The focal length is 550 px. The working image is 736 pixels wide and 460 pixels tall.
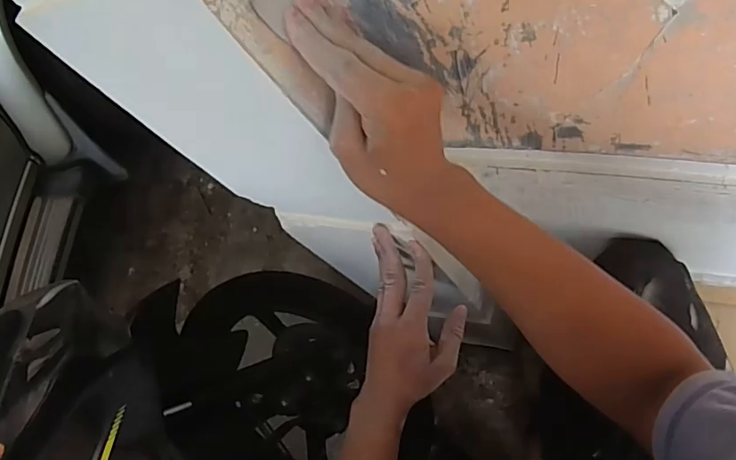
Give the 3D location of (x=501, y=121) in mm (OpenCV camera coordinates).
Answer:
(104, -85, 414)

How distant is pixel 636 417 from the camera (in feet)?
1.072

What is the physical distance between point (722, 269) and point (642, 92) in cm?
34.6

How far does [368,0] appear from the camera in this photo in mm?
323

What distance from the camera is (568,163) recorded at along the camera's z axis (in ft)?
1.453

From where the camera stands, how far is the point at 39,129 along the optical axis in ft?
3.363

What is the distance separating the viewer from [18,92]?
0.953m

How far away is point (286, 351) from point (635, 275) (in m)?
0.540

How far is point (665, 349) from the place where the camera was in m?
0.317

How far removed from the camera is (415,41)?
1.149 feet

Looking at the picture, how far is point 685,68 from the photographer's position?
0.293 meters

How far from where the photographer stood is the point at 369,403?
1.607 feet

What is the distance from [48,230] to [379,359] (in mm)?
961

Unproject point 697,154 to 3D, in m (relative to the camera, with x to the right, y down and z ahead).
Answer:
(0.253, -0.060, 0.367)

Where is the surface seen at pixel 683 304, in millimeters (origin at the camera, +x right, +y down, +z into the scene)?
(309, 73, 474)
